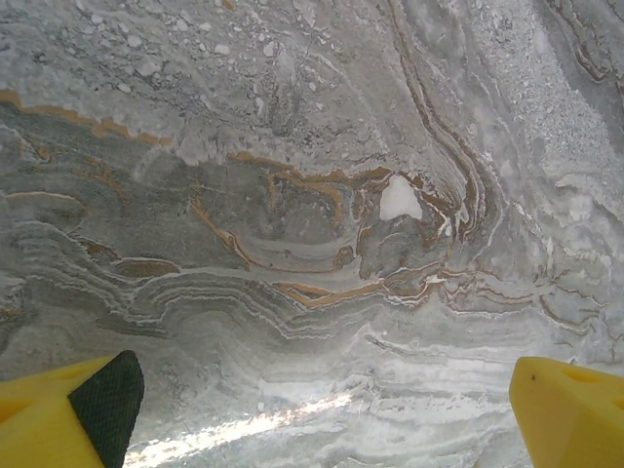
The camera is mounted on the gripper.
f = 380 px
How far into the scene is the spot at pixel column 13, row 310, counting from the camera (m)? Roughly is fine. That's 0.09 meters.
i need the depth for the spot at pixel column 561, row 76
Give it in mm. I'd estimate 205 millimeters.
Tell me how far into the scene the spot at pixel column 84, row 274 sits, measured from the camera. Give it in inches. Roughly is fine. The camera is 4 inches from the spot at pixel column 84, row 274.
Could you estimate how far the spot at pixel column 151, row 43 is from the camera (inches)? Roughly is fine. About 4 inches from the camera.
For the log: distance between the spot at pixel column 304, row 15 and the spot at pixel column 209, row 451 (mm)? It comes to 144 millimeters.
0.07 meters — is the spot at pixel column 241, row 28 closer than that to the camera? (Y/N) N
